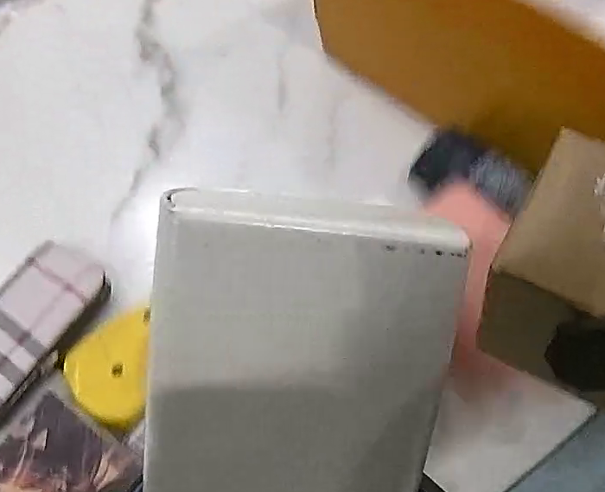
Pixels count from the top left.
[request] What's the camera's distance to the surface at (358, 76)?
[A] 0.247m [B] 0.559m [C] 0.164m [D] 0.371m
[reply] D
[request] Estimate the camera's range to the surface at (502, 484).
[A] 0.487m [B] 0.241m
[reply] B
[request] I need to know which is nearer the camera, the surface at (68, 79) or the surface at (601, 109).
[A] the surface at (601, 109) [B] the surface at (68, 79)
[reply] A
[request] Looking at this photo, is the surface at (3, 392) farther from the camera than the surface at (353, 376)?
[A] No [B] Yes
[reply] B
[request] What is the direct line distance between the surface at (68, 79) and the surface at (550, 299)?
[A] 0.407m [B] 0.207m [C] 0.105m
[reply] A
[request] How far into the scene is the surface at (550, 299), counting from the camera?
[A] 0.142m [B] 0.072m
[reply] A
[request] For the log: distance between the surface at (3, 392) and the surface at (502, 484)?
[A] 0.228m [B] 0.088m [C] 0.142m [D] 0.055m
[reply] A
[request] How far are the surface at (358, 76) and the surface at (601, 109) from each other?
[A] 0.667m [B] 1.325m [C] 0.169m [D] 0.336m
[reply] C
